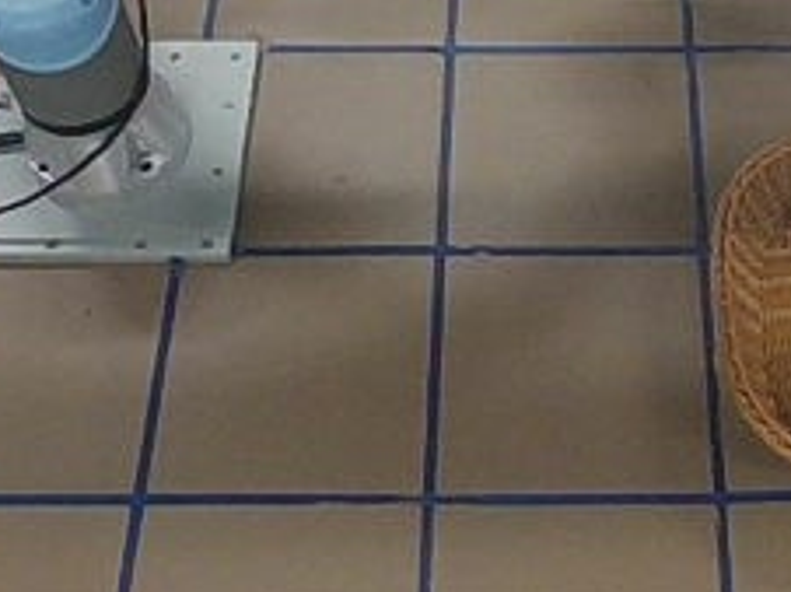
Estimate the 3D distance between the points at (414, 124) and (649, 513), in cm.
45.3
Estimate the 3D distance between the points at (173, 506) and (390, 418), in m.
0.190
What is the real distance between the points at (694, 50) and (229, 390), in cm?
56.4
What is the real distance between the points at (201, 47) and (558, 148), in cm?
37.2
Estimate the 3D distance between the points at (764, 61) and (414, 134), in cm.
35.6
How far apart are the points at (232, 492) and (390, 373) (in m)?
0.164
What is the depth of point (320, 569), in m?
1.032
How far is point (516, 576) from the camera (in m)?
1.030
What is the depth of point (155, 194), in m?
1.193
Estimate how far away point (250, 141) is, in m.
1.231
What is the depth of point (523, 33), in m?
1.307
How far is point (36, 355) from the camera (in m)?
1.125
